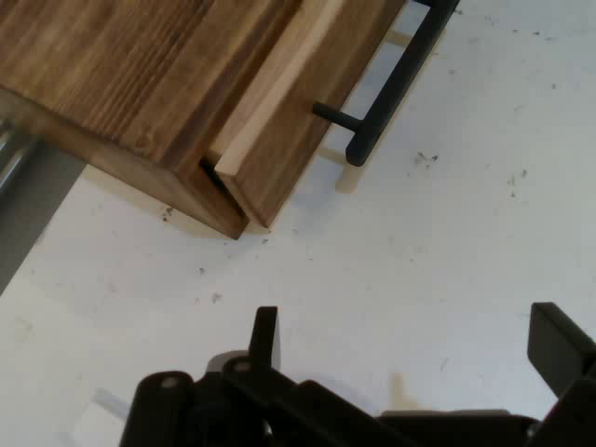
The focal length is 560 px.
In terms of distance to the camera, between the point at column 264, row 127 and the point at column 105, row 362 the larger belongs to the point at column 105, row 362.
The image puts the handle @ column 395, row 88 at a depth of forty-three centimetres.
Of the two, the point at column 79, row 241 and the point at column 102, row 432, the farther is the point at column 79, row 241.
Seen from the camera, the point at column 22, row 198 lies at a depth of fifty-four centimetres.
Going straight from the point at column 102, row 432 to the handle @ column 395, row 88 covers thirty-five centimetres.
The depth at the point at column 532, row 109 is forty-seven centimetres.
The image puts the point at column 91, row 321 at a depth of forty-eight centimetres.
